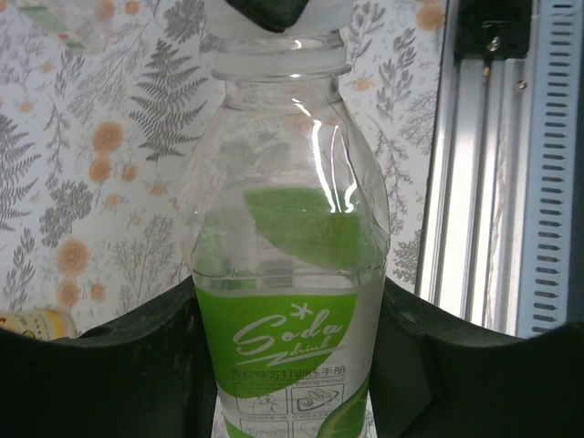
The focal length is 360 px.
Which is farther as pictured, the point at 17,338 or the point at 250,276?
the point at 250,276

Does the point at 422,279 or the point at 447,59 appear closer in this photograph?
the point at 422,279

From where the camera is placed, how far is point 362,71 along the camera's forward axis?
0.391m

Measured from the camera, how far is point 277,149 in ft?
0.262

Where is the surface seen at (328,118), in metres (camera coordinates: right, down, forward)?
(0.009, -0.023, 0.082)

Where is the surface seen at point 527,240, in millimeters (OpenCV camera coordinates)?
(228, 20, 338)

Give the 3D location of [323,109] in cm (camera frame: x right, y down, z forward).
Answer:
(0.8, -2.5, 8.1)

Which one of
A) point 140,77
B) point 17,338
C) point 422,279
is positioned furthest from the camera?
point 140,77

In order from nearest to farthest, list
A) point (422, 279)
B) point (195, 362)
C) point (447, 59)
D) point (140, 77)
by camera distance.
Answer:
point (195, 362) → point (422, 279) → point (447, 59) → point (140, 77)

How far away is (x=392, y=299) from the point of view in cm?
9.7

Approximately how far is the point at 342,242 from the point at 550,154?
36.6cm

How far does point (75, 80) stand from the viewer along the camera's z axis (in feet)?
1.479

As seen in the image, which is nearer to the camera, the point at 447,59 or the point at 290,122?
the point at 290,122

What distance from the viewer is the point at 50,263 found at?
1.359ft

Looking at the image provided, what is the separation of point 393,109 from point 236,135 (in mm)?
335

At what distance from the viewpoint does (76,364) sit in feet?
0.151

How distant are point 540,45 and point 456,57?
0.083m

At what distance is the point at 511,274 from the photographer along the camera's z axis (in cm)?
33.5

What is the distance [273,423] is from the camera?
0.107 m

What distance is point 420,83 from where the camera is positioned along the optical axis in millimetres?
379

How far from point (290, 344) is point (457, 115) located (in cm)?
35.5

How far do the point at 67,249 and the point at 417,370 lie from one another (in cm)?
44.5

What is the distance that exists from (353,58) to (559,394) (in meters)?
0.410
